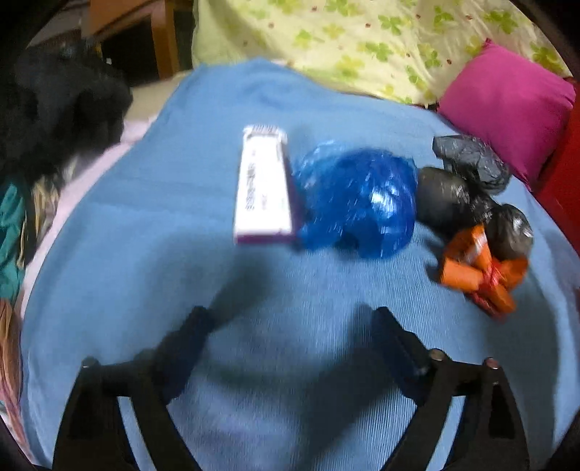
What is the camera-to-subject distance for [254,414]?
3.32 inches

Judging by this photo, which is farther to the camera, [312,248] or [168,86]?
[168,86]

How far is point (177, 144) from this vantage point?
0.837ft

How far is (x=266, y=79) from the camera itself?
361 mm

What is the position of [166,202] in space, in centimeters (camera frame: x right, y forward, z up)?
(-11.1, 17.6, 4.2)

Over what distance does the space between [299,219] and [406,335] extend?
95 millimetres

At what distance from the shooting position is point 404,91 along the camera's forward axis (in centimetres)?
51.1

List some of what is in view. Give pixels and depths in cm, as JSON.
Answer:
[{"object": "black plastic bag", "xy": [470, 177], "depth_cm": 11.9}, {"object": "blue blanket", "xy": [152, 202], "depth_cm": 17.7}, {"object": "crumpled blue plastic bag", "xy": [357, 197], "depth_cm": 11.1}, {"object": "orange wrapper", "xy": [478, 275], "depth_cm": 10.5}]

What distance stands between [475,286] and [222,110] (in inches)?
16.62

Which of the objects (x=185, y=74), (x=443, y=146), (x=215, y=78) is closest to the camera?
(x=443, y=146)

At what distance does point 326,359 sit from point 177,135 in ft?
1.134

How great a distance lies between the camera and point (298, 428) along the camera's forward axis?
0.261ft

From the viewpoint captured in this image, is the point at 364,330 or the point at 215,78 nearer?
the point at 364,330

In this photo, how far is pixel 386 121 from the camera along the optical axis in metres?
0.306

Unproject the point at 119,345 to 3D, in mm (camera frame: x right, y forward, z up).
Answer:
(-109, 101, -61)

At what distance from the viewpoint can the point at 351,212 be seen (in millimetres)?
113

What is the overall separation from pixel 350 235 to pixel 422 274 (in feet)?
0.197

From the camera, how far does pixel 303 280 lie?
0.433ft
